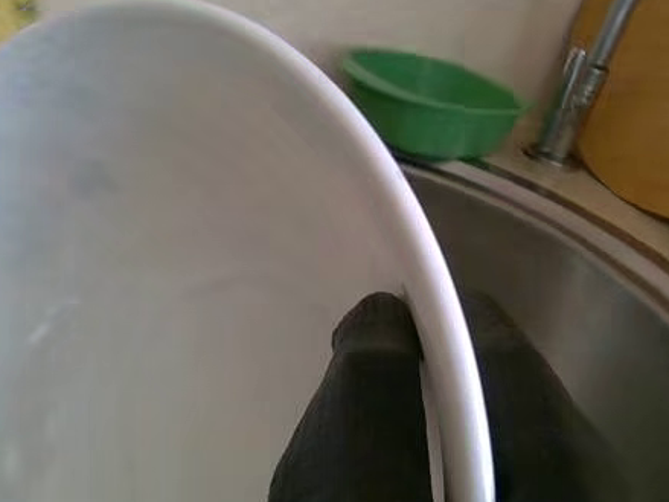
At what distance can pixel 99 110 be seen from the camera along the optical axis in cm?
11.9

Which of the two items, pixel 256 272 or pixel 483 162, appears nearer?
pixel 256 272

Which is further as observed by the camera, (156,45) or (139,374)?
(139,374)

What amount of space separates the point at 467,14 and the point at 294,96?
0.479m

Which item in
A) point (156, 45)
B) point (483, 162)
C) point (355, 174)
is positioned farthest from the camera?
point (483, 162)

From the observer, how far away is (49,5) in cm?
40.8

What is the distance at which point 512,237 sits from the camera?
40.5cm

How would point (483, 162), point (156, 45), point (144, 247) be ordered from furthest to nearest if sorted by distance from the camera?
point (483, 162) → point (144, 247) → point (156, 45)

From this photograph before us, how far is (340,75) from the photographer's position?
0.509m

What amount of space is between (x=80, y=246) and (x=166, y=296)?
0.074 ft

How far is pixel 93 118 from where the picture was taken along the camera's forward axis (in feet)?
0.394

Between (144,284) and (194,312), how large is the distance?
1.4 cm

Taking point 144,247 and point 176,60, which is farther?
point 144,247

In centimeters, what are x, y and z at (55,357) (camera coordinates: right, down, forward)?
(-6.3, 2.4, 14.2)

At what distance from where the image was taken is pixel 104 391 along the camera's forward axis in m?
0.139

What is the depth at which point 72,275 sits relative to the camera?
5.48 inches

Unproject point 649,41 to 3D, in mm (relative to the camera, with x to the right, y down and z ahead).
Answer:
(241, -159, 463)

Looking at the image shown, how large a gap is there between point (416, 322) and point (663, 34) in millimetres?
481

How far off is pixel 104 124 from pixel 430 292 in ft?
0.265

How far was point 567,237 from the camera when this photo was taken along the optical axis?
15.48 inches

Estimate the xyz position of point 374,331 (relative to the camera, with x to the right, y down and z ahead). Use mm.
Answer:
(5, 10, 72)

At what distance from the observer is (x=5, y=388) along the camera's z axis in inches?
5.58

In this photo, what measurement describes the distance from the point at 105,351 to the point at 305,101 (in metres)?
0.085
